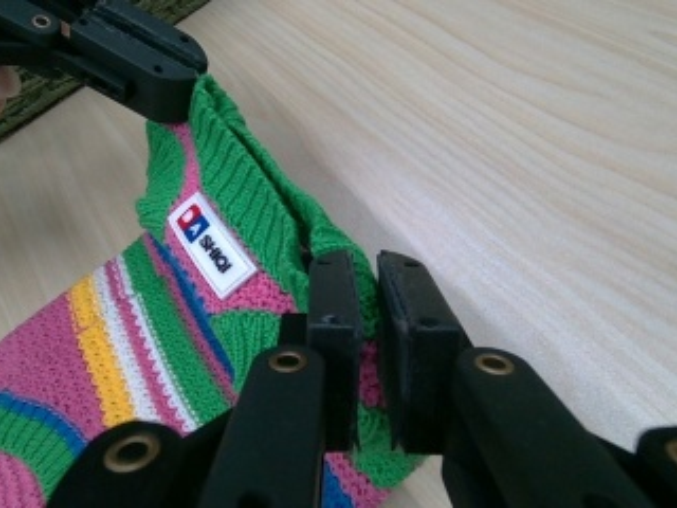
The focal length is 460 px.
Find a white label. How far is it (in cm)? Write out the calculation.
Position in the image: (218, 257)
Edge pixels: (192, 258), (229, 230)
Size in the image = √((229 − 192)² + (258 − 230)²) = 46 px
Actual size ≈ 1.3 cm
Depth = focal length × actual size ÷ size in the image = 460 × 1.3 ÷ 46 = 13.0 cm
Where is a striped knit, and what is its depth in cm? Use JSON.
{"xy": [138, 348], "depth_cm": 19.8}
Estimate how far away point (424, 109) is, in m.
0.24
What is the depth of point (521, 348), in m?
0.17
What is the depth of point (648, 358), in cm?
15.8
